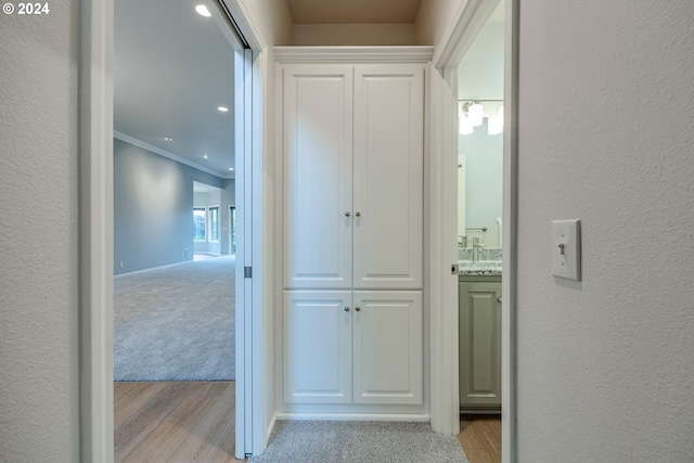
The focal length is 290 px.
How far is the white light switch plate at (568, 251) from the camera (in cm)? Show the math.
Endpoints: (566, 220), (566, 279)
True span ≈ 12.3 cm
Apparent span = 279 − 220 = 59 px
Depth = focal length × true span / apparent span = 290 × 12.3 / 59 = 60.5 cm
